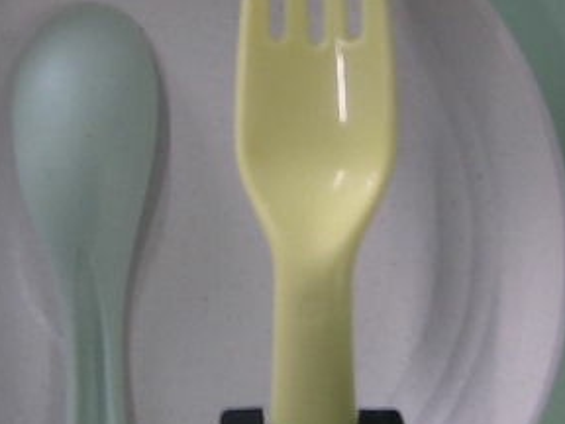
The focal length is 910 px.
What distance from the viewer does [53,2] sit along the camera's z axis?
8.93 inches

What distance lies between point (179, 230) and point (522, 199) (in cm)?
8.6

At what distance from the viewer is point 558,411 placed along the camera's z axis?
24.9cm

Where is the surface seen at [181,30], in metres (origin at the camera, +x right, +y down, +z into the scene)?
(-0.026, -0.046, 0.229)

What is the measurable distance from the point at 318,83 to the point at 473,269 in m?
0.084

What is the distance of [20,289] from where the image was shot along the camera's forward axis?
24.1cm

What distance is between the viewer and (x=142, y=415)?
0.249 metres

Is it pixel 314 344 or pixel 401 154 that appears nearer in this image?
pixel 314 344

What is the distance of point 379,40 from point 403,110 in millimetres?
63

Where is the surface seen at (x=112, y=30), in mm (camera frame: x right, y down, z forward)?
(-43, -46, 225)

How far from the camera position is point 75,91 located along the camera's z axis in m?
0.222

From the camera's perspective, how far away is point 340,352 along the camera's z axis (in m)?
0.156

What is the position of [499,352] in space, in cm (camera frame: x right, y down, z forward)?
(5.3, 3.4, 23.1)

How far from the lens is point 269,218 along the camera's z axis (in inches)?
6.52

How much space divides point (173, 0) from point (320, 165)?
0.082m

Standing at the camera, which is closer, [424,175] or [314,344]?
[314,344]

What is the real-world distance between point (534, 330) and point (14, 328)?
5.25 inches

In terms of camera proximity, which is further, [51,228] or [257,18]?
[51,228]

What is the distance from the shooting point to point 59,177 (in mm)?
224

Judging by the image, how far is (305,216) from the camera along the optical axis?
16.5 centimetres

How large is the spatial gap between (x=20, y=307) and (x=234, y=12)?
96 mm
